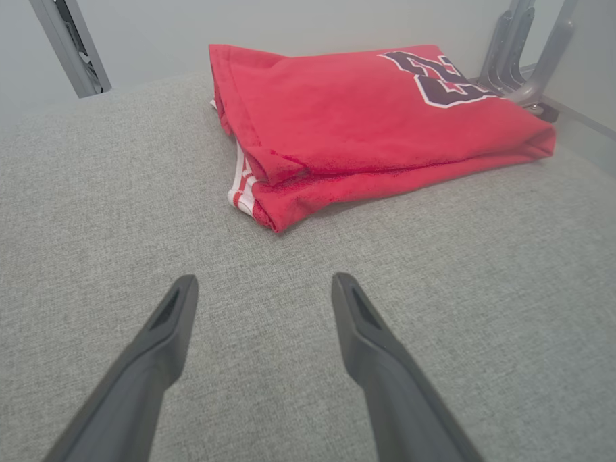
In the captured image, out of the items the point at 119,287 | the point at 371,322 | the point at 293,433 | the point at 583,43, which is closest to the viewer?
the point at 371,322

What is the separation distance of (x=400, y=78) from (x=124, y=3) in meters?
0.574

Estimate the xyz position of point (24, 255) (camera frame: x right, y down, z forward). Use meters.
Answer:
(-0.157, 0.013, 0.163)

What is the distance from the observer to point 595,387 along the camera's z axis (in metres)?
0.142

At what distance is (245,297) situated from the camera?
0.156m

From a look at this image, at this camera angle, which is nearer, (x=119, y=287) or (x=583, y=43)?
(x=119, y=287)

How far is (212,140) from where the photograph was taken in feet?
0.804

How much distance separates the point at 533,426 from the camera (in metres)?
0.131

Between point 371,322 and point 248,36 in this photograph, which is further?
point 248,36

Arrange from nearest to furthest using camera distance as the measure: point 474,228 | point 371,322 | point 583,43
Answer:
1. point 371,322
2. point 474,228
3. point 583,43

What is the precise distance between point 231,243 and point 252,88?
122 millimetres

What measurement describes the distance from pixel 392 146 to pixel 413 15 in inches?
29.59

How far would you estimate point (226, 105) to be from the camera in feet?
0.697

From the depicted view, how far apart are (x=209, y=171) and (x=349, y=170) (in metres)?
0.091

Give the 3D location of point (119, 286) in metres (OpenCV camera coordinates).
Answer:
(-0.094, 0.027, 0.154)

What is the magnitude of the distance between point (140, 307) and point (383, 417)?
123mm

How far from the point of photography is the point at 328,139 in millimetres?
208

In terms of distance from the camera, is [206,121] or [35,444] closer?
[35,444]

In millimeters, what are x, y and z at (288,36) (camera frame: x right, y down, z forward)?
(-43, -406, 722)

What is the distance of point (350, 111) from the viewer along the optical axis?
235 millimetres

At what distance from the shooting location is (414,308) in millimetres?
161

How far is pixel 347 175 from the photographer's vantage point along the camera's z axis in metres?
0.202

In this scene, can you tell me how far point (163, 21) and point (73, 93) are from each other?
221 mm
